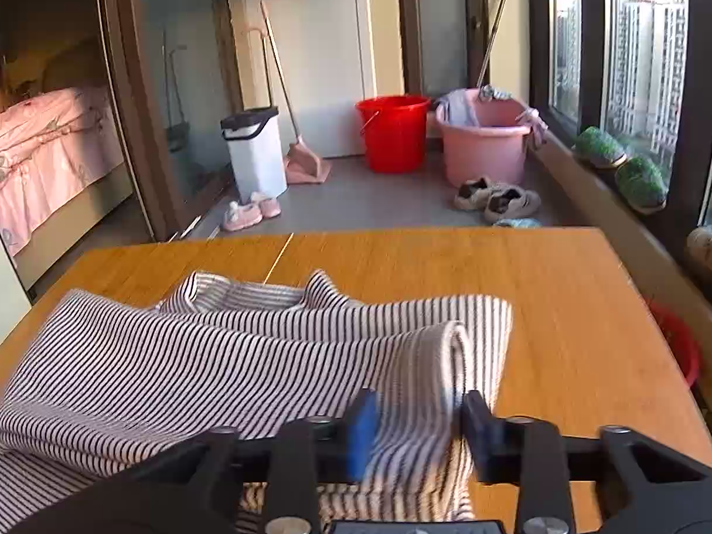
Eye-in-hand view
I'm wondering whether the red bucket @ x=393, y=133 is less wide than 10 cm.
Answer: No.
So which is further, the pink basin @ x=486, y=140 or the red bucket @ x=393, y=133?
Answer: red bucket
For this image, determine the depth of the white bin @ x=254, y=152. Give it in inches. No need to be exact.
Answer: 64
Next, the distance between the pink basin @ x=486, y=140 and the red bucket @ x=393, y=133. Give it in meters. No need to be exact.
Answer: 0.47
